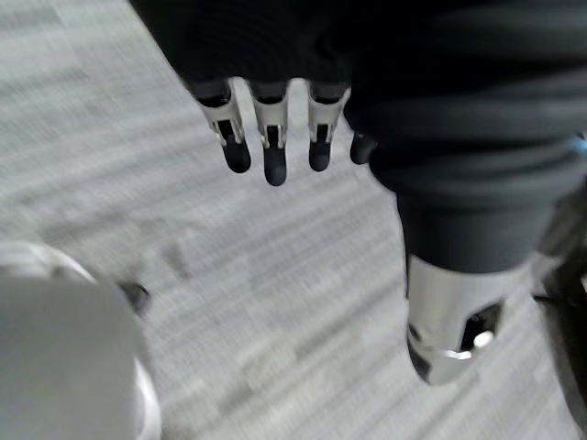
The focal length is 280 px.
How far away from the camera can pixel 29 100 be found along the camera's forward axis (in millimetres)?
461

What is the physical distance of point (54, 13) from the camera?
0.493 metres

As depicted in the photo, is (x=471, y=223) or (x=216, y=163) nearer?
(x=471, y=223)

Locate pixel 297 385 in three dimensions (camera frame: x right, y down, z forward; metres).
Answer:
(-0.010, 0.338, 0.588)

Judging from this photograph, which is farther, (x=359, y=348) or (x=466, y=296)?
(x=359, y=348)

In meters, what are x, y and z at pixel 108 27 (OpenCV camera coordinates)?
(-0.372, -0.382, 0.527)

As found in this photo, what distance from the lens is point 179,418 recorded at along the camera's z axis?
1.602 feet

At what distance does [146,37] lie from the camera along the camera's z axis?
0.554 meters

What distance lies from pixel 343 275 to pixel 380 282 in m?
0.112

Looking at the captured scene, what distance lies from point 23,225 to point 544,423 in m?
1.532

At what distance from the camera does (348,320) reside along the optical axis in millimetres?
657

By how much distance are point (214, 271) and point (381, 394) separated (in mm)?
508

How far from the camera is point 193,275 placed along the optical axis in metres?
0.525

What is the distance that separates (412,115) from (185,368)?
1.896 feet

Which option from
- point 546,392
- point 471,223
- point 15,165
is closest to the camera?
point 471,223

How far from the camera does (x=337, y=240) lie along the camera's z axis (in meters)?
0.671

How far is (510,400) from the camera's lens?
87.5cm

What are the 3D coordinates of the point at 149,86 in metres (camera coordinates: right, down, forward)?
(-0.299, -0.275, 0.542)

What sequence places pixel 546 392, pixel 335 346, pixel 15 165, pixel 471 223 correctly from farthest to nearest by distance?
1. pixel 546 392
2. pixel 335 346
3. pixel 15 165
4. pixel 471 223

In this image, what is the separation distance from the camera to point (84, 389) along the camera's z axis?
0.178m

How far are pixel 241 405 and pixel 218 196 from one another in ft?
1.362

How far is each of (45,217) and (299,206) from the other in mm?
454

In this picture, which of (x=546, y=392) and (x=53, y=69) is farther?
(x=546, y=392)
